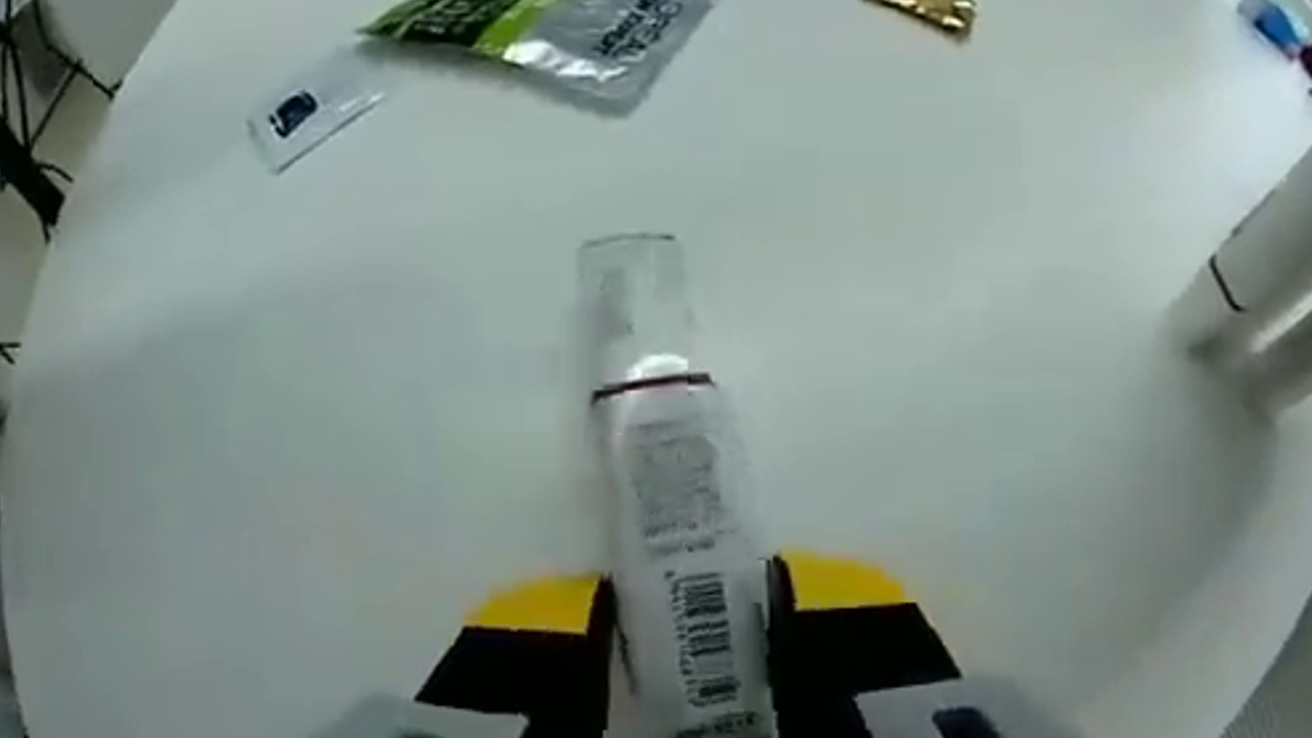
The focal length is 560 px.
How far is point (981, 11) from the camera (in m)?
0.262
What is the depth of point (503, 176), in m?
0.187
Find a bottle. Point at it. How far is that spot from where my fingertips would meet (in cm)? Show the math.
Where the fingertips would meet: pixel (646, 521), depth ≈ 12.4 cm
Bottle: pixel (675, 532), depth ≈ 9.9 cm
Forward = object depth - fingertip depth = 9.9 - 12.4 = -2.5 cm
Right of the fingertips ≈ 0.6 cm
Down from the fingertips ≈ -0.8 cm
Straight-line distance = √(forward² + right² + down²) = √((-2.5)² + 0.6² + (-0.8)²) = 2.7 cm
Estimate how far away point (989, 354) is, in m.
0.153
